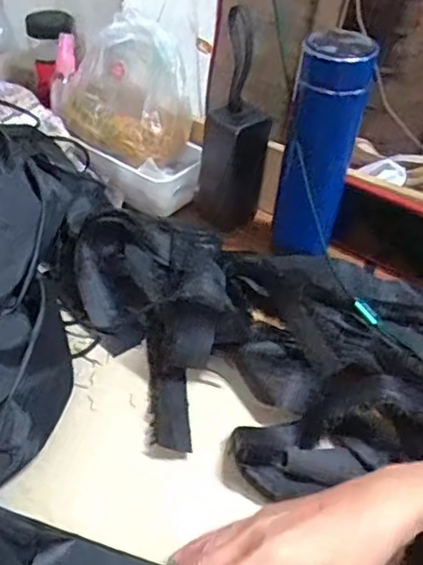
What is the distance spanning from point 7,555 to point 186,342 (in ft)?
0.713

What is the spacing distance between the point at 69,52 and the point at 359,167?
535mm

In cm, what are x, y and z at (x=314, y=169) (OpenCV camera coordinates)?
(9.7, -10.7, 59.3)

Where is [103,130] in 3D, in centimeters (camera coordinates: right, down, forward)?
(-11.5, -16.0, 64.3)

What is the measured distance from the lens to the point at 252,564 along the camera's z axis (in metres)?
0.339

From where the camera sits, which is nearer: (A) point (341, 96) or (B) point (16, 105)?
(A) point (341, 96)

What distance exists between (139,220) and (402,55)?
123.9cm

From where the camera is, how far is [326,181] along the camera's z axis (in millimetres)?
597

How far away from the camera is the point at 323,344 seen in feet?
1.709

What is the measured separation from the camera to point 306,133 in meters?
0.565

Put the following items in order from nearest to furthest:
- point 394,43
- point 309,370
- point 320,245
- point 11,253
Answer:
point 11,253 < point 309,370 < point 320,245 < point 394,43

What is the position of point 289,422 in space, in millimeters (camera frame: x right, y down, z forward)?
(62, 112, 495)

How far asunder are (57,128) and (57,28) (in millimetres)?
116

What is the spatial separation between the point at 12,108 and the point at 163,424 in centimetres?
37.8

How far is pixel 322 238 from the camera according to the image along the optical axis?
63.5 cm

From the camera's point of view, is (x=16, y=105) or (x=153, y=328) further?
(x=16, y=105)

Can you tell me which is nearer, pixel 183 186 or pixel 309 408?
pixel 309 408

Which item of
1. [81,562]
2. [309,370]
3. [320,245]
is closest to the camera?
[81,562]

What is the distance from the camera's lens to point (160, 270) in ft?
1.960

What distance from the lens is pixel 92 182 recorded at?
0.606 meters

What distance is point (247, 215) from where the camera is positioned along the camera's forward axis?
2.320 feet

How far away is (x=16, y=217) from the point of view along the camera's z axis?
456 millimetres

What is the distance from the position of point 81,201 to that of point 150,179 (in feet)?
0.255
